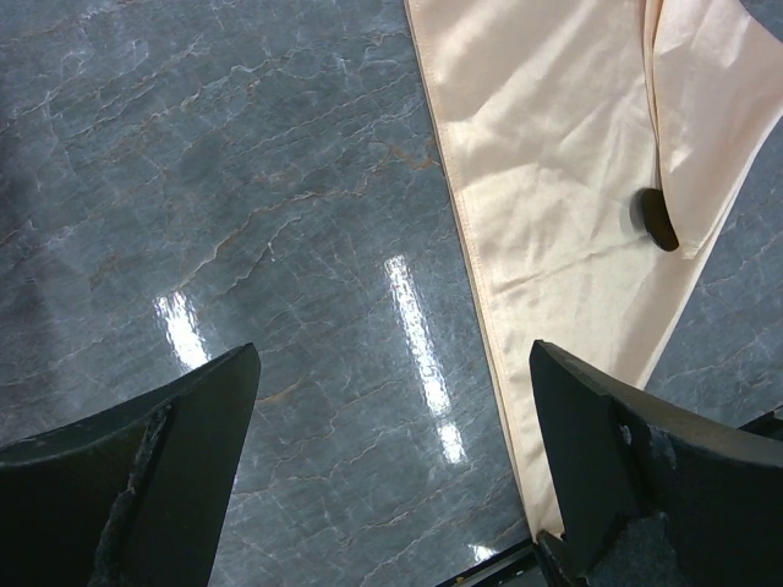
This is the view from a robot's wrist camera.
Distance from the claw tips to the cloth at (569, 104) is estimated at 28.6 centimetres.
